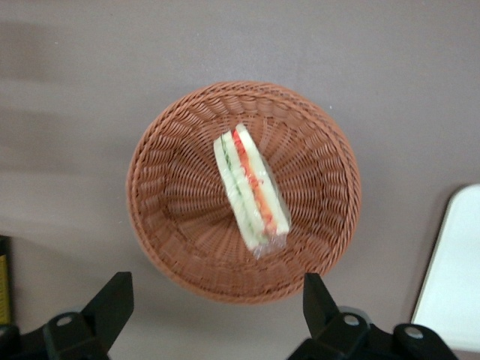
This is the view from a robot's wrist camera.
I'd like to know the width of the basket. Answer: My estimate is 28.9 cm.
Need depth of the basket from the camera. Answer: 41.1 cm.
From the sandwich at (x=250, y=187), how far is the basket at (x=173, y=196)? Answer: Around 14.5 cm.
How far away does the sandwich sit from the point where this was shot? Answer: Close to 31.2 cm.
